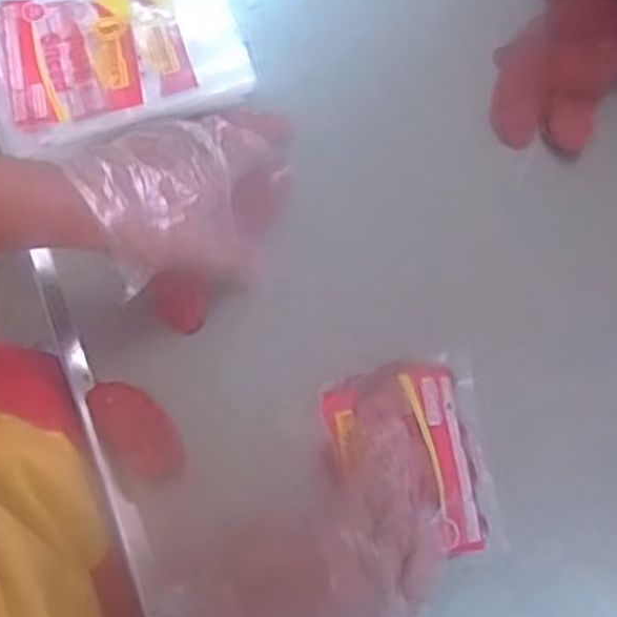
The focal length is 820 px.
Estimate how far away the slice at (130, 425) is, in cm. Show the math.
Edges: (96, 383), (176, 475)
Actual span ~ 9.2 cm
Span in pixels = sqrt((176 - 96)**2 + (475 - 383)**2) = 122 px
Depth = focal length * actual span / span in pixels = 820 * 9.2 / 122 = 61.8 cm
